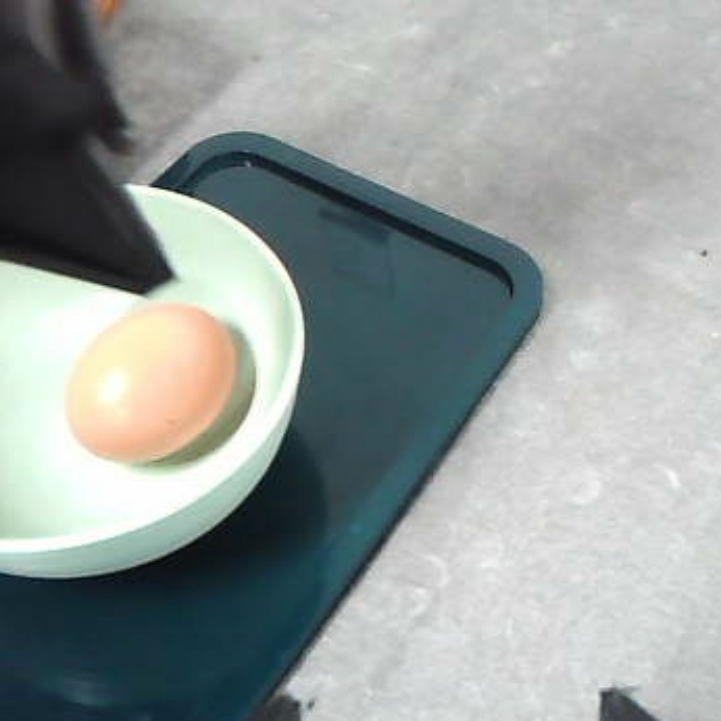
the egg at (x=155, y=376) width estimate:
0.06 m
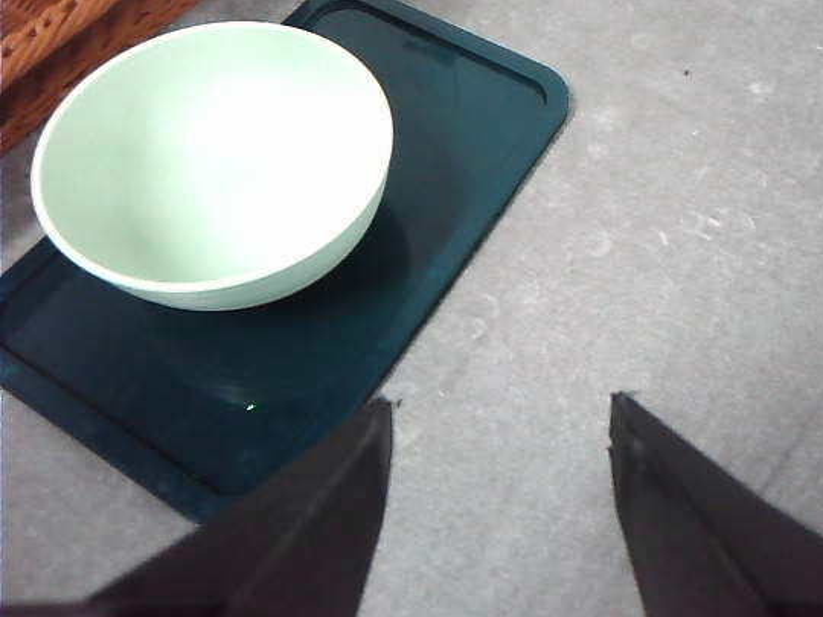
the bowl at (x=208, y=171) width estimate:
0.13 m
